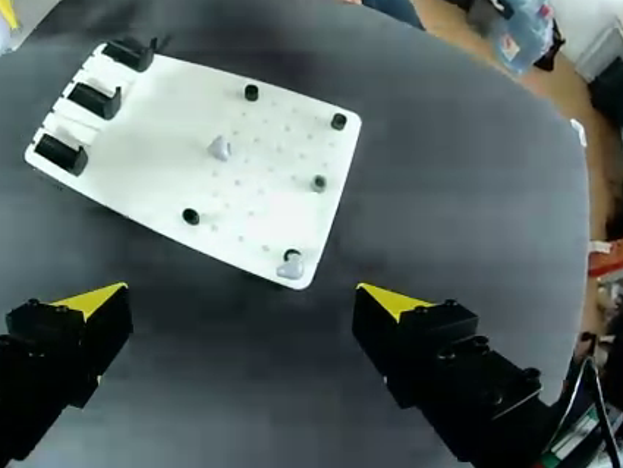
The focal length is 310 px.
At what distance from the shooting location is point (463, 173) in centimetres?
27.8

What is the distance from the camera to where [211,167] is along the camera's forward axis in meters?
0.232

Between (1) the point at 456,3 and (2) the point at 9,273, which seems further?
(1) the point at 456,3

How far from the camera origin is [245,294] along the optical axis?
0.735 ft

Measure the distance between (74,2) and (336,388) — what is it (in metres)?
0.577

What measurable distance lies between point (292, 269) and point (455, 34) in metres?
1.881

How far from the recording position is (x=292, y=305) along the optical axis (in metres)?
0.229

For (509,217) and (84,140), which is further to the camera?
(509,217)

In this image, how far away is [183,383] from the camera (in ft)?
0.666

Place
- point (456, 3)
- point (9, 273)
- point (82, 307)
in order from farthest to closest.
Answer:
point (456, 3)
point (9, 273)
point (82, 307)

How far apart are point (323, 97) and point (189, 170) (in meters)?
0.140

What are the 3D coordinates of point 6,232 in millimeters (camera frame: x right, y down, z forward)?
(-286, 15, 191)

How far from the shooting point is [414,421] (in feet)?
0.742

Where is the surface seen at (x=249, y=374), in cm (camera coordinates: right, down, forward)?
(-4.1, 10.7, 21.3)

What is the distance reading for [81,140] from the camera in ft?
0.708

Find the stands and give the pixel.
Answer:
(96, 103)

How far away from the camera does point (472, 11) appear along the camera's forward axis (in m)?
1.363

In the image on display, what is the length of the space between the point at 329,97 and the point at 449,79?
0.517 feet
